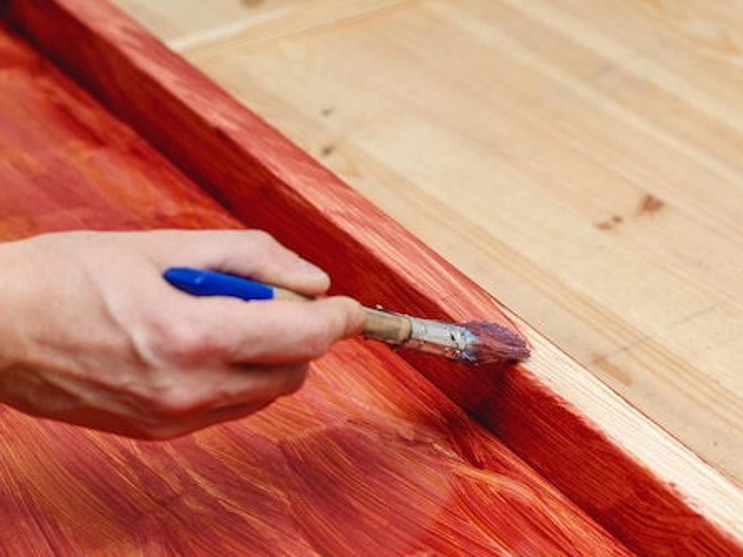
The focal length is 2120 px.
(1) Could you tell me how long the paintbrush is in the real world (centimeters)?
Solution: Approximately 16.6cm.
(2) Could you tell me how long the brush bristles near column 494, row 345 is in the real world (centimeters)?
Solution: Approximately 2.7cm.
(3) Camera distance of the brush bristles near column 494, row 345 (centimeters)?
Solution: 96.1cm.
(4) What's the camera depth reading for the paintbrush (centimeters)?
Solution: It's roughly 91.6cm from the lens.
(5) Not the length, the width: how wide is the brush bristles near column 494, row 345 (centimeters)?
Solution: I'd put it at 1.8cm.
